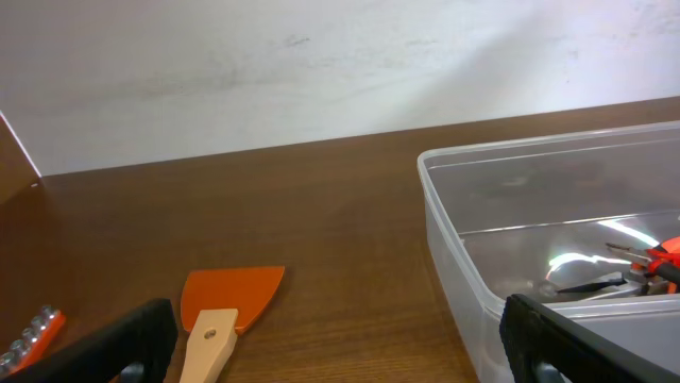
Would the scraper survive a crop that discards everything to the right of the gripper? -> Yes
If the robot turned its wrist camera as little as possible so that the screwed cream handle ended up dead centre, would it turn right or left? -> Left
